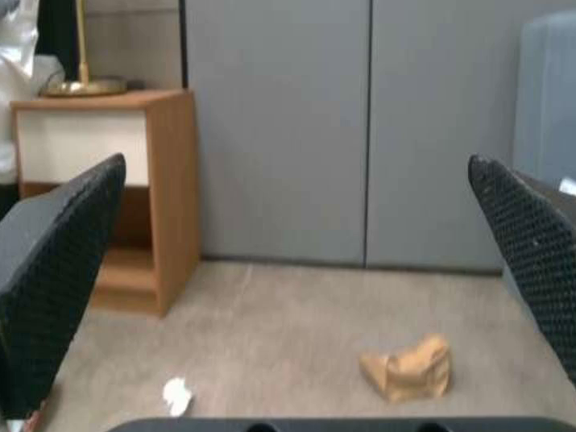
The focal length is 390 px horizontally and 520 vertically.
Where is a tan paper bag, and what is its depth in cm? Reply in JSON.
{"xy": [410, 367], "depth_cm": 76.9}
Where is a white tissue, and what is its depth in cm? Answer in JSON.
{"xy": [178, 393], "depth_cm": 76.7}
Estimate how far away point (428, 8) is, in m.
1.047
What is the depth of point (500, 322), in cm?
98.5
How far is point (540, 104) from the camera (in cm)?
88.7
